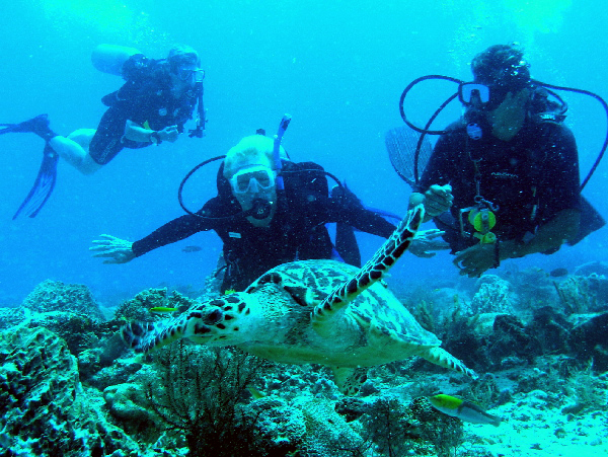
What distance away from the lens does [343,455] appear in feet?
6.44

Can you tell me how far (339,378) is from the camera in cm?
344

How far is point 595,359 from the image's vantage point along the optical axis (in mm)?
4375

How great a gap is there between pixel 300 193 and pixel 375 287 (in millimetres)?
2374

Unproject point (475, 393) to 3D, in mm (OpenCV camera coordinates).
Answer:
(1953, 1878, 3771)

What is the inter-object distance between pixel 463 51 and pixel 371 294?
78867mm

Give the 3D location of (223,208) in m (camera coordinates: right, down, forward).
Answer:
(-1.33, -0.33, 5.47)

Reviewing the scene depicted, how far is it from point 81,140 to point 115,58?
9.04 feet

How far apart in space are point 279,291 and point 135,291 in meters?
26.2

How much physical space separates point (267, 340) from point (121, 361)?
2112mm

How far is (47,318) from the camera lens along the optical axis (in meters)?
4.80

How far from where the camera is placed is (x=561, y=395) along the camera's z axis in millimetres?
3654

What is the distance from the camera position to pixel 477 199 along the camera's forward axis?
4203 mm

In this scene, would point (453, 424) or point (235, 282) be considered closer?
point (453, 424)

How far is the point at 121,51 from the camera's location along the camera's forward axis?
10.1m

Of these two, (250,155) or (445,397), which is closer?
(445,397)

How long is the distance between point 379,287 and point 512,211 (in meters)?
2.43

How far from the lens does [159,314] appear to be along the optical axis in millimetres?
5316

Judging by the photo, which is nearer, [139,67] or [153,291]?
[153,291]

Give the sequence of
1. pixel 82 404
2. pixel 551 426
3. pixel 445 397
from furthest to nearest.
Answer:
pixel 551 426, pixel 445 397, pixel 82 404

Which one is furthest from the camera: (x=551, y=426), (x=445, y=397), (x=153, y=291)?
(x=153, y=291)

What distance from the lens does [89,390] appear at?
9.52 feet

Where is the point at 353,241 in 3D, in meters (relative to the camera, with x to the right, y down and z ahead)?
(0.94, 0.25, 6.37)
